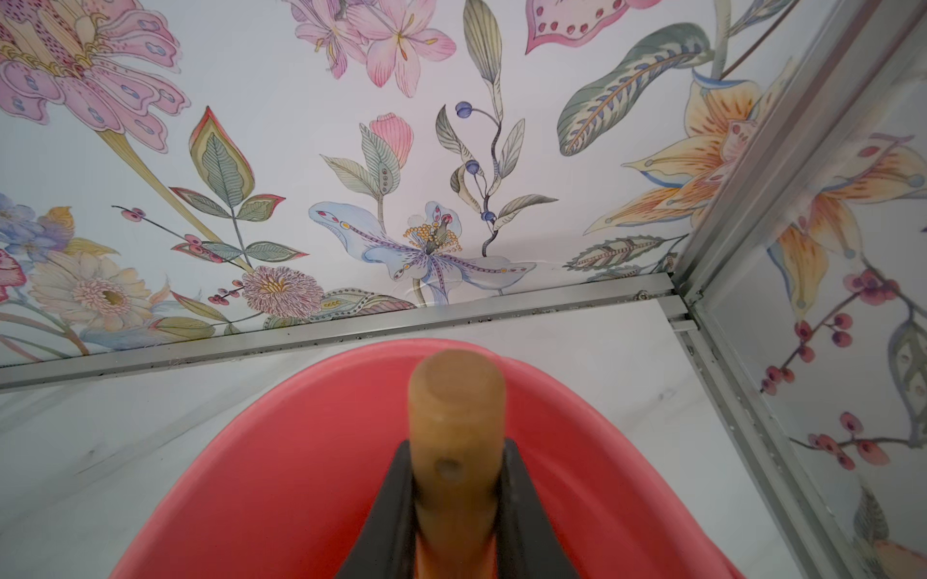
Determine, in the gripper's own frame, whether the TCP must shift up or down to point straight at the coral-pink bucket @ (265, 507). down
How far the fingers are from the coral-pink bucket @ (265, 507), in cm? 11.8 cm
